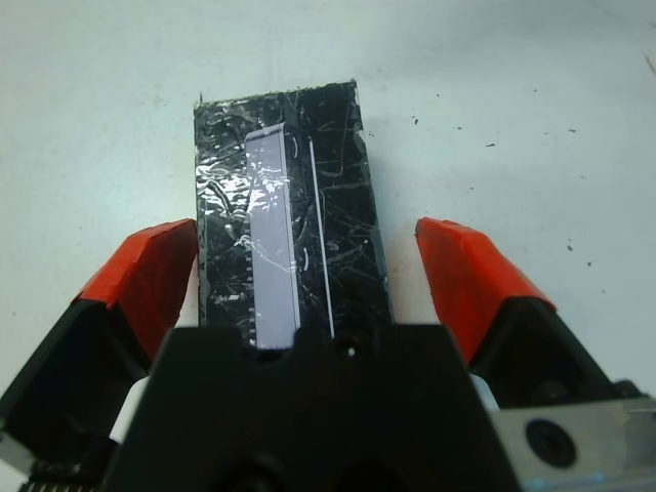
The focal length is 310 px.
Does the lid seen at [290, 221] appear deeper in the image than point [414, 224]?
No.
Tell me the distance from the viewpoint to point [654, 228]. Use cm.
11.6 cm.
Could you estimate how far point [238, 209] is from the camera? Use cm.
10.4 cm.
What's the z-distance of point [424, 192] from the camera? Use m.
0.125 m.
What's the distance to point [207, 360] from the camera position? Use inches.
2.1 in.
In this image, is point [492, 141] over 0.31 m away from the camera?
No.
